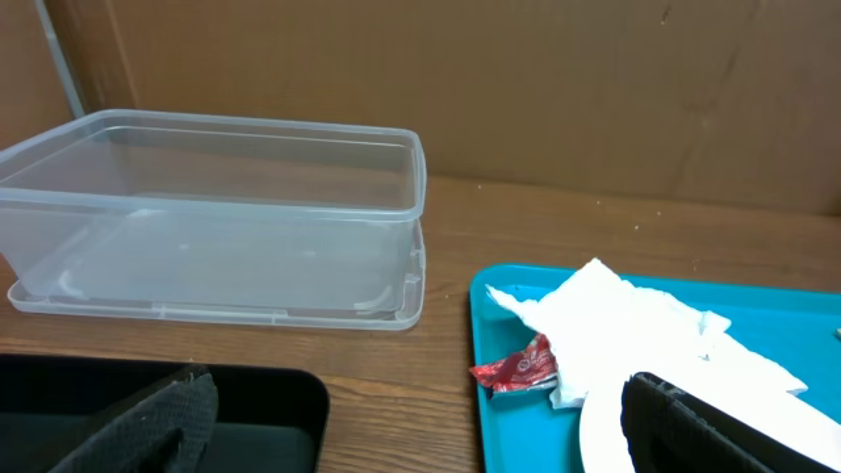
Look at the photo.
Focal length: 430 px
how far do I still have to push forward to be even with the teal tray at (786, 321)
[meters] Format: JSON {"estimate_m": 0.244}
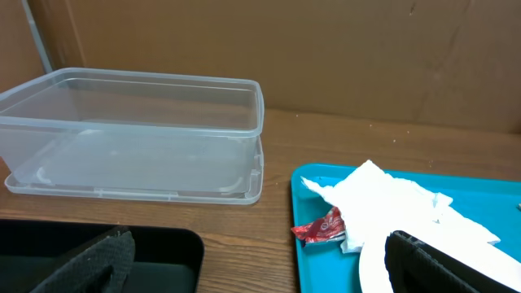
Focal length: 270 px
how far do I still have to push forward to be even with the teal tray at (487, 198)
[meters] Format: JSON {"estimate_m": 0.244}
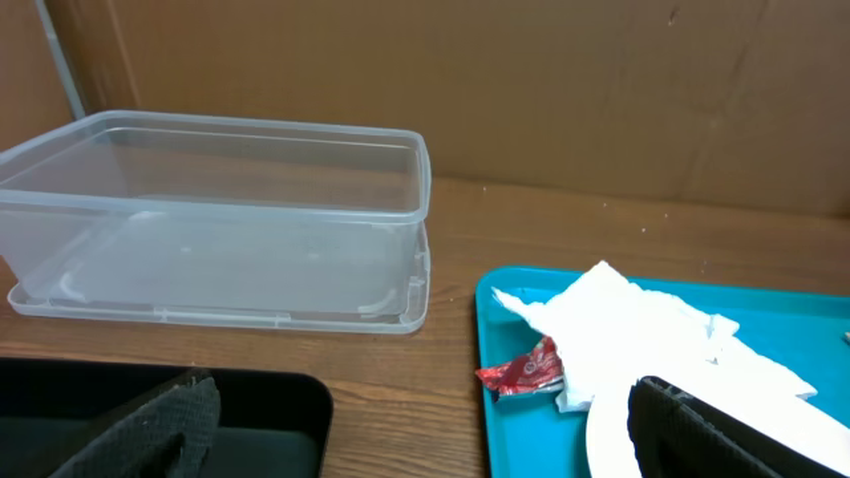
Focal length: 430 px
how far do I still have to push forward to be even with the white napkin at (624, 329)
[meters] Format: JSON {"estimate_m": 0.198}
